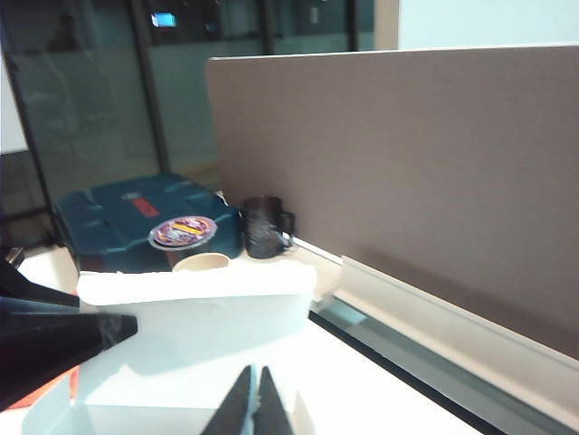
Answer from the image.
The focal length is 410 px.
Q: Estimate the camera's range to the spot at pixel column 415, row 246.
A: Depth: 55.9 centimetres.
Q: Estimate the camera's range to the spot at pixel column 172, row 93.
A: Depth: 295.4 centimetres.
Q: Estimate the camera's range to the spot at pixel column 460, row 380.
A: Depth: 46.4 centimetres.
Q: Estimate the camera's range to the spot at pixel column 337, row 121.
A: Depth: 59.8 centimetres.
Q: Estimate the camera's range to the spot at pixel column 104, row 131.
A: Depth: 275.5 centimetres.
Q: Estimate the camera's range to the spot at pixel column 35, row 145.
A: Depth: 240.7 centimetres.
